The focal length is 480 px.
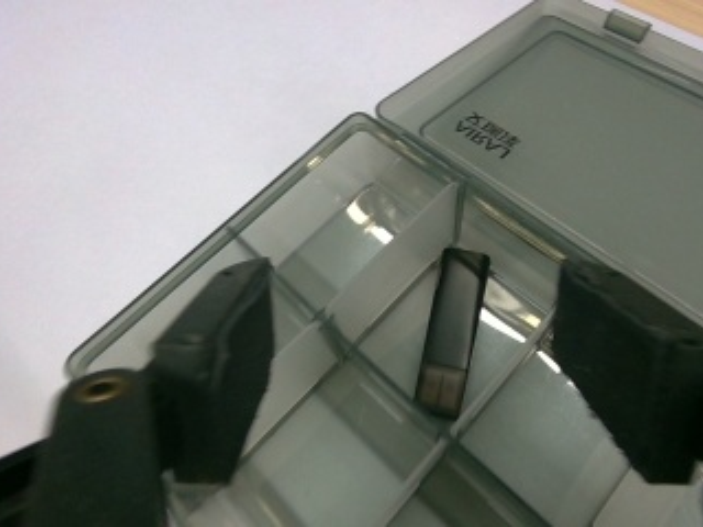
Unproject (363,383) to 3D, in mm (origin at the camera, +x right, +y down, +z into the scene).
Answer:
(5, 42, 170)

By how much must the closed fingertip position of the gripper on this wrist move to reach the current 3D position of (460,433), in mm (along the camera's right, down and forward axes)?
(21, 49, 42)

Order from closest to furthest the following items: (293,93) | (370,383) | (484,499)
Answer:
(484,499) → (370,383) → (293,93)

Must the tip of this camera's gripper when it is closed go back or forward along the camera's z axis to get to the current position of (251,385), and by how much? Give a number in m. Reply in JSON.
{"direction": "back", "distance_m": 0.026}

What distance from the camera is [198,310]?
3.24 inches

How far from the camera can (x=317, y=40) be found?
0.844 ft

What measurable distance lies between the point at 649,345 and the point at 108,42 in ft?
1.028

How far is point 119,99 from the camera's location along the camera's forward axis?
257mm

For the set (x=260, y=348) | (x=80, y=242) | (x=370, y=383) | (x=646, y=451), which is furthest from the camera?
(x=80, y=242)

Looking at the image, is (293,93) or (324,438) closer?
(324,438)

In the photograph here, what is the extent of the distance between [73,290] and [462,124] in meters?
0.178

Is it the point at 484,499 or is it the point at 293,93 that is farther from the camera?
the point at 293,93

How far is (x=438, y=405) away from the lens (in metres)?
0.155

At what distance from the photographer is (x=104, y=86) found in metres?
0.264

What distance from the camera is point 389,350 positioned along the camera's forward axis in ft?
0.570

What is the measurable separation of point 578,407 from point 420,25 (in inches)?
8.05

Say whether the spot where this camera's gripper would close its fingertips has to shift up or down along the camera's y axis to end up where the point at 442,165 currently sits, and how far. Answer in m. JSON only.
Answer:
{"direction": "up", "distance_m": 0.040}

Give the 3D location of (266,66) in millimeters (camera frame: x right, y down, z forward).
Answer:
(-44, -104, 253)

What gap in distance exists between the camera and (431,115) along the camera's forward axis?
199 mm

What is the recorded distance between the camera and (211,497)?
0.161 meters

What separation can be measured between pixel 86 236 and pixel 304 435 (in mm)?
136

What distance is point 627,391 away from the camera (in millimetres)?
75

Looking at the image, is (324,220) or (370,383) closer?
(370,383)

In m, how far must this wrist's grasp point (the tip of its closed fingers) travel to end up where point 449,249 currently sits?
0.071

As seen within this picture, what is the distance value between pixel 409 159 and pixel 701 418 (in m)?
0.127

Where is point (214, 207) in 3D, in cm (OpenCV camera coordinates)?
(-6.1, -2.5, 21.7)

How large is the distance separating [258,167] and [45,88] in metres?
0.143
